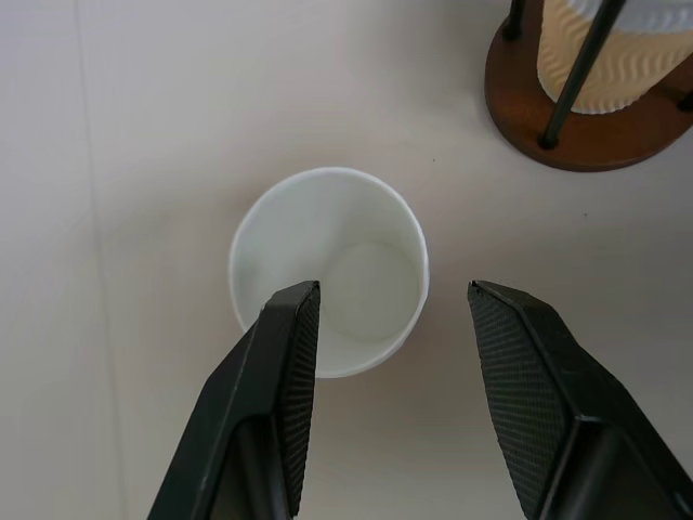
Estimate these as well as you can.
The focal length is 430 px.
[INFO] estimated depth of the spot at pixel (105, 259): 284 mm
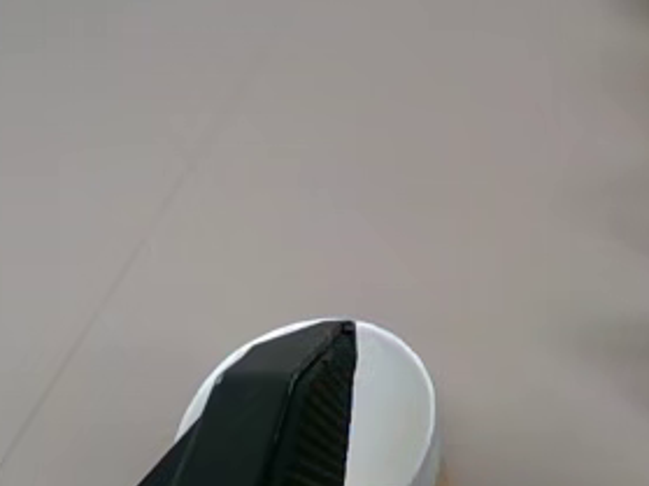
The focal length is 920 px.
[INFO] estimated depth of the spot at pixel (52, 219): 469 mm
